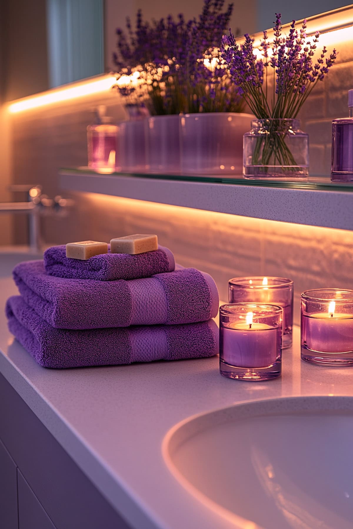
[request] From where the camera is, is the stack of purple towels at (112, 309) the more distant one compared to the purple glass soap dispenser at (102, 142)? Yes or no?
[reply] no
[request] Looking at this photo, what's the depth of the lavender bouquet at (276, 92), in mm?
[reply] 1322 mm
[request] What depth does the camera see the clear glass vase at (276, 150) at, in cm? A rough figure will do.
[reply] 131 cm
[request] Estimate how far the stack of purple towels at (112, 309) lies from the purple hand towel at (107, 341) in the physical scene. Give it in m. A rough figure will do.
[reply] 0.05 m
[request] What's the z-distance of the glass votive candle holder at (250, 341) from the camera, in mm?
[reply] 1190 mm
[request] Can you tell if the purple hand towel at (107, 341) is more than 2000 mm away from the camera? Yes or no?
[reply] no
